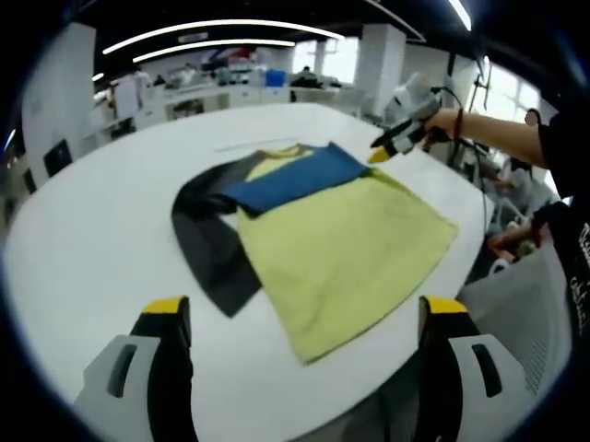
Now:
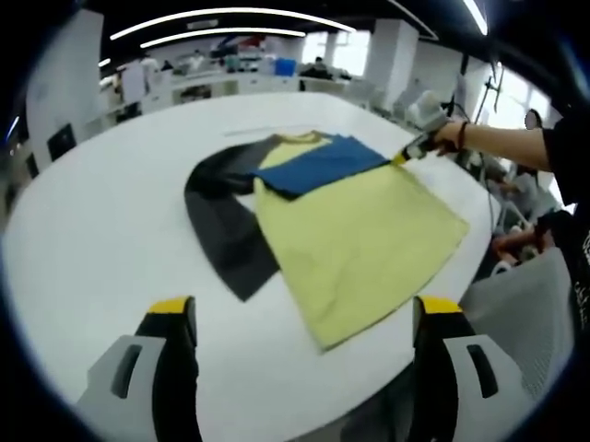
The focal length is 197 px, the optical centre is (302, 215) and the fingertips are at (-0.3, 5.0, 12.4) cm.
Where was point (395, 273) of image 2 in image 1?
[380, 283]
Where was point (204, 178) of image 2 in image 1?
[189, 200]
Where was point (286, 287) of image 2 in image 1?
[269, 303]
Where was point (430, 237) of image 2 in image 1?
[417, 243]
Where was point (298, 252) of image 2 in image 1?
[280, 268]
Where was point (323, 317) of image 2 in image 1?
[306, 331]
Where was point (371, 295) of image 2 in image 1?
[355, 306]
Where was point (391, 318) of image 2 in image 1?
[377, 328]
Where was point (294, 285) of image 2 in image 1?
[277, 301]
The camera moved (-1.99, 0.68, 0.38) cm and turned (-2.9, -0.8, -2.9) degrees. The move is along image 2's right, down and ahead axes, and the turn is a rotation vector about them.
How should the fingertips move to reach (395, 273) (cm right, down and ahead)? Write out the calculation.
In image 1: (380, 283)
Lens distortion: too large to triangulate
Depth ≈ 21.4 cm
Right of the camera ≈ 11.3 cm
Down from the camera ≈ 7.1 cm
From the fingertips = (right, down, depth) − fingertips = (11.3, 7.1, 21.4) − (-0.3, 5.0, 12.4) = (11.6, 2.1, 9.0) cm
Is that point where the fingertips would close? no
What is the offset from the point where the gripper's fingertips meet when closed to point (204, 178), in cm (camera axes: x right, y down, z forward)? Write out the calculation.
In image 1: (189, 200)
Lens distortion: too large to triangulate
Depth ≈ 26.9 cm
Right of the camera ≈ -15.0 cm
Down from the camera ≈ -5.7 cm
From the fingertips = (right, down, depth) − fingertips = (-15.0, -5.7, 26.9) − (-0.3, 5.0, 12.4) = (-14.7, -10.7, 14.5) cm
Is that point where the fingertips would close? no
